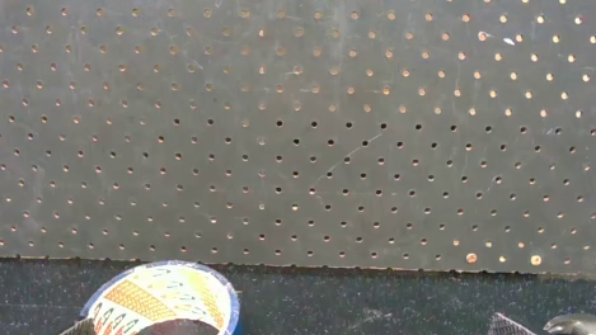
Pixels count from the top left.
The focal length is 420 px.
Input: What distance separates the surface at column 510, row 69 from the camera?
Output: About 29 cm from the camera.
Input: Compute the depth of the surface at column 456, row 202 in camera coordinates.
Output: Roughly 32 cm.
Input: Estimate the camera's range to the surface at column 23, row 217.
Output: Somewhere near 34 cm.
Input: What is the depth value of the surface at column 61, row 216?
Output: Approximately 34 cm.
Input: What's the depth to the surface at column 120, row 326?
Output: Around 25 cm.
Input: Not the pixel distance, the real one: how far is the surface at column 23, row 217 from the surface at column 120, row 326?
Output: Close to 16 cm.
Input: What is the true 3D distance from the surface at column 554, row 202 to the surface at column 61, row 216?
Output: About 39 cm.
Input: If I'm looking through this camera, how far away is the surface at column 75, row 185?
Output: It's roughly 33 cm from the lens.
